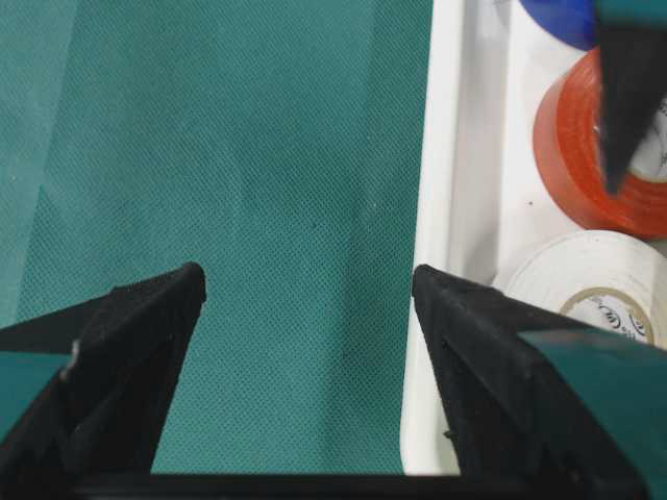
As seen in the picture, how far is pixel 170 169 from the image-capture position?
0.785 feet

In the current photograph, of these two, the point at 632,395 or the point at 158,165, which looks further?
the point at 158,165

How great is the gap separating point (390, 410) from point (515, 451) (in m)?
0.122

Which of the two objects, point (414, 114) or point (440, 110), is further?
point (414, 114)

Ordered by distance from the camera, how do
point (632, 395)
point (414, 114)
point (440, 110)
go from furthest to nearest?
1. point (414, 114)
2. point (440, 110)
3. point (632, 395)

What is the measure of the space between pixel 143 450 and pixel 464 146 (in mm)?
170

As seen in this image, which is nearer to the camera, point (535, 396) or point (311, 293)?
point (535, 396)

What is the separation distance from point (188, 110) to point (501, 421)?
0.552 feet

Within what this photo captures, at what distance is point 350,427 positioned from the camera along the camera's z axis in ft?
0.765

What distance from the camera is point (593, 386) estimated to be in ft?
0.273

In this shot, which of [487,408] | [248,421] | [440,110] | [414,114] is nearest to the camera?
[487,408]

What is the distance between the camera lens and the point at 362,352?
23.8cm

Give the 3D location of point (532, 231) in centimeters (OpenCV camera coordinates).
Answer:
(7.5, -1.0, 25.0)

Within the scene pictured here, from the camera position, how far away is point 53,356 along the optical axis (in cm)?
9.2

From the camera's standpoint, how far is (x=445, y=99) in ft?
0.688

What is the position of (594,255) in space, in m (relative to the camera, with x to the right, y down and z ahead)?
(0.091, -0.001, 0.233)

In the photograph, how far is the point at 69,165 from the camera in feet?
0.770

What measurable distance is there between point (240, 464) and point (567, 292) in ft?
0.411

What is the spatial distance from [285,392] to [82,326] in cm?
13.4

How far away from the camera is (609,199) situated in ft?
0.764

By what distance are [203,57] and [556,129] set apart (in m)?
0.128

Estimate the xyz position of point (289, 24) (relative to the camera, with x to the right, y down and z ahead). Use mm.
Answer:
(-15, -88, 254)

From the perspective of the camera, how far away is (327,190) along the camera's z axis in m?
0.246
